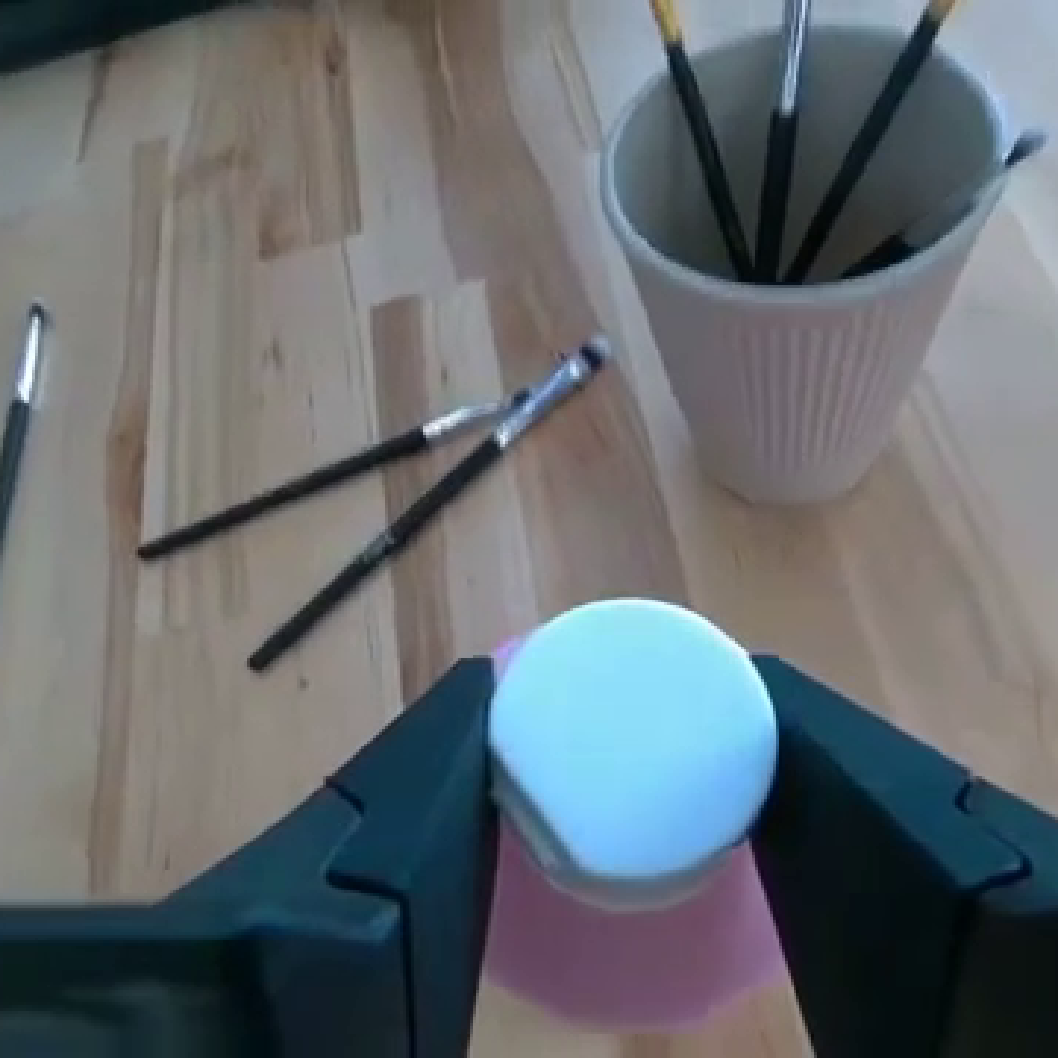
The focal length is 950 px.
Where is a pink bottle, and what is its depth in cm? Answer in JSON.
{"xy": [633, 944], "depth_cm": 10.1}
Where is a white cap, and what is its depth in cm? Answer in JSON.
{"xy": [633, 709], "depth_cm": 9.0}
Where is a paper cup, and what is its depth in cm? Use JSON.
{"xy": [792, 357], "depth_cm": 20.1}
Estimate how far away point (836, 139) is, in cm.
22.5
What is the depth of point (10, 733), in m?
0.300
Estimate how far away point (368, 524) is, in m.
0.309
